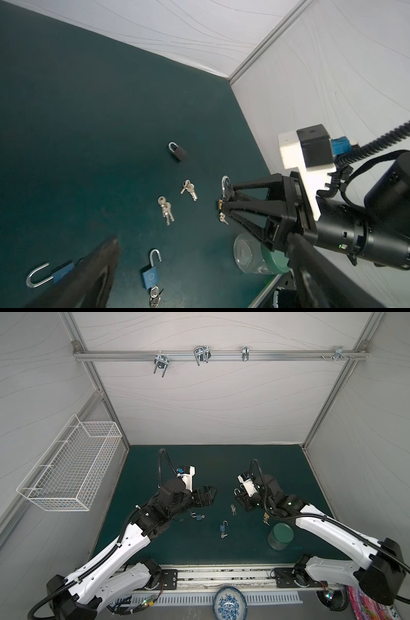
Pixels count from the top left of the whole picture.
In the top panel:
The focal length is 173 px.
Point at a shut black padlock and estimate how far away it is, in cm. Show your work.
Location: (178, 152)
Opposite edges: (170, 142), (183, 159)
Span in the image = √((183 − 170)² + (159 − 142)²) = 21 px
True span ≈ 5.6 cm
Distance from the camera = focal length × true span ÷ span in the image = 173 × 5.6 ÷ 21 = 46.1 cm
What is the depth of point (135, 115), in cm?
43.4
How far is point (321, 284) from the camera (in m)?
0.078
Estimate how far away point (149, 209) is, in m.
0.353
